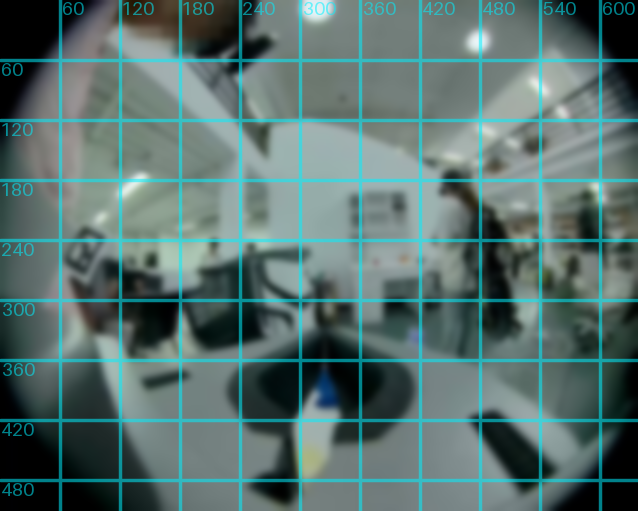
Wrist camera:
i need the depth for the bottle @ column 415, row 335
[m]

Roughly 0.27 meters

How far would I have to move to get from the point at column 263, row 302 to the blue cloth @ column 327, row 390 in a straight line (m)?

Roughly 0.90 meters

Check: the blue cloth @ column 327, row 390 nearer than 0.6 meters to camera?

Yes

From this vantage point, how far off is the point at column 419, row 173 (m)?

Roughly 2.25 meters

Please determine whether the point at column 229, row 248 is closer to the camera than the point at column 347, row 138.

Yes

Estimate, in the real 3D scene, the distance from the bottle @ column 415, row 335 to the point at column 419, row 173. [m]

Roughly 2.96 meters

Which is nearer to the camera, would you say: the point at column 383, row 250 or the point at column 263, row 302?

The point at column 263, row 302

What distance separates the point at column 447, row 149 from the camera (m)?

Roughly 3.90 meters

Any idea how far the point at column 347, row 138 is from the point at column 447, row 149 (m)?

Roughly 4.70 meters

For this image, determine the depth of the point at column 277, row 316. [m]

Roughly 1.05 meters

